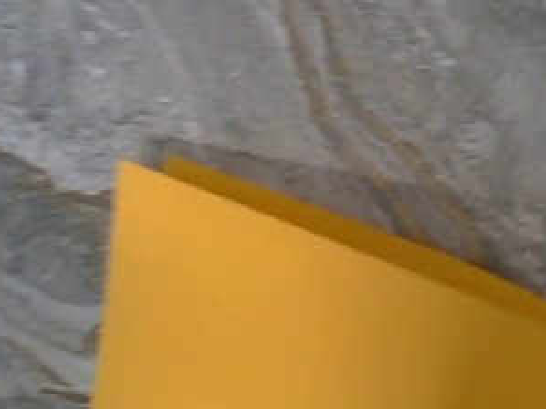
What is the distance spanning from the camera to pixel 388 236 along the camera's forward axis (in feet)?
0.381

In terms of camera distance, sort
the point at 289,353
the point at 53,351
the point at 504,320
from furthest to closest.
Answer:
the point at 53,351 > the point at 289,353 > the point at 504,320

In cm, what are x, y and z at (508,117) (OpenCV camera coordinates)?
(3.6, -1.3, 10.6)

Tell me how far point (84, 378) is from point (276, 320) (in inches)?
2.02

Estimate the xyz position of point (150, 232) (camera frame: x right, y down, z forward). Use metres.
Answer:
(-0.022, 0.006, 0.138)

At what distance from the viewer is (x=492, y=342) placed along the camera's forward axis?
10.3cm

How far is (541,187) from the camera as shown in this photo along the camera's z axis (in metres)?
0.104

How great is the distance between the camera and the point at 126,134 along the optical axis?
0.145 meters

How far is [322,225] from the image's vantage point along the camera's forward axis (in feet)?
0.394

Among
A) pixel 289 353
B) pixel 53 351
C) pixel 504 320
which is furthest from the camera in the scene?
pixel 53 351

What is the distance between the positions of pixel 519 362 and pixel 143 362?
7.5cm

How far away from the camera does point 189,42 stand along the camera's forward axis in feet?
0.450

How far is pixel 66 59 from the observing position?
6.03 inches

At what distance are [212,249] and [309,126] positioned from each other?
0.095 ft

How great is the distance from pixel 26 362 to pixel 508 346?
0.108m

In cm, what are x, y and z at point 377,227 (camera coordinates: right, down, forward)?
(1.7, 0.4, 11.8)

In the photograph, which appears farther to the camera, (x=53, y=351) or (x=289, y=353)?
(x=53, y=351)

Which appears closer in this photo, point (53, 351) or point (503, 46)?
point (503, 46)

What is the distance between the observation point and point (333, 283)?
0.390 ft

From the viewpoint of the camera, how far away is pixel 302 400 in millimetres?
123

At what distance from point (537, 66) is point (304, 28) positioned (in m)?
0.041

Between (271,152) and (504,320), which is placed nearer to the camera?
(504,320)
